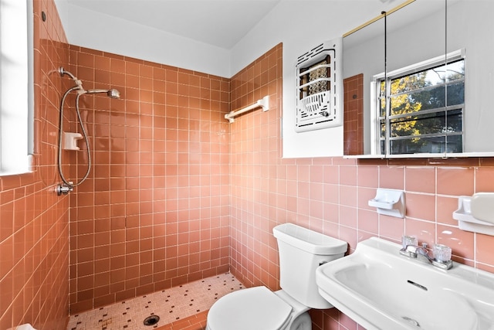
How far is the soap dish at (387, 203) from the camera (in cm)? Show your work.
Edges: (367, 203), (405, 203)
True size ≈ 17.3 cm
Size in pixels = 405 - 367 = 38 px
Focal length ≈ 230 px
Distance = focal length × true size / size in pixels = 230 × 17.3 / 38 = 104.7 cm
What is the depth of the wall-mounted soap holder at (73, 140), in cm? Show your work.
Edges: (62, 138), (83, 138)
True size ≈ 14.1 cm
Size in pixels = 83 - 62 = 21 px
Distance = focal length × true size / size in pixels = 230 × 14.1 / 21 = 154.4 cm
